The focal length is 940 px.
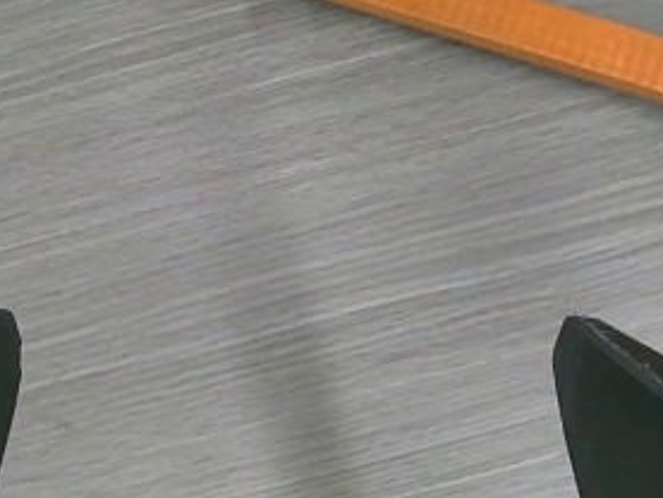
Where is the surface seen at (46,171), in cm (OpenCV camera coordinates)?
(-10.4, -2.9, 33.9)

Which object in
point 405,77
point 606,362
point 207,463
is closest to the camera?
point 606,362

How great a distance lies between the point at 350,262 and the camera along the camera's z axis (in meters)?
0.330

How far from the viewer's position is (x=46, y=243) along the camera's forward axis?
1.095 ft

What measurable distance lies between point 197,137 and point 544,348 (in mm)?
143

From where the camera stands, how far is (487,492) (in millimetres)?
314

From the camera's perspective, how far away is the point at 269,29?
348 millimetres

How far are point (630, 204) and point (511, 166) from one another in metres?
0.043

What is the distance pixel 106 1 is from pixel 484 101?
0.147 metres

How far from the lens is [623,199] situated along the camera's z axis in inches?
13.08

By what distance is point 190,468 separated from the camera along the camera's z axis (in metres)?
0.318

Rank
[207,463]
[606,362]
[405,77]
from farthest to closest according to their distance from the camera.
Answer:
[405,77]
[207,463]
[606,362]

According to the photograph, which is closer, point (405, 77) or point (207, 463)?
point (207, 463)

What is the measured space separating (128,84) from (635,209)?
0.188 metres

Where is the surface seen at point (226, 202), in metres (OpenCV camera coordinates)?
(-0.038, -0.017, 0.335)

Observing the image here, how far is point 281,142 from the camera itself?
33.9 centimetres

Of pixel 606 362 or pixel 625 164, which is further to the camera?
pixel 625 164

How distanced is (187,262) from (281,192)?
41 mm

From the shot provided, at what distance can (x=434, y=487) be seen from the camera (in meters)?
0.315

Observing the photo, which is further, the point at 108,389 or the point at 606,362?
the point at 108,389

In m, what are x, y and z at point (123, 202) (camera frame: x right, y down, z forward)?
(-0.075, -0.017, 0.336)

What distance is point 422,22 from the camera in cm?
32.5

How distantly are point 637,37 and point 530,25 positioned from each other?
0.119 ft
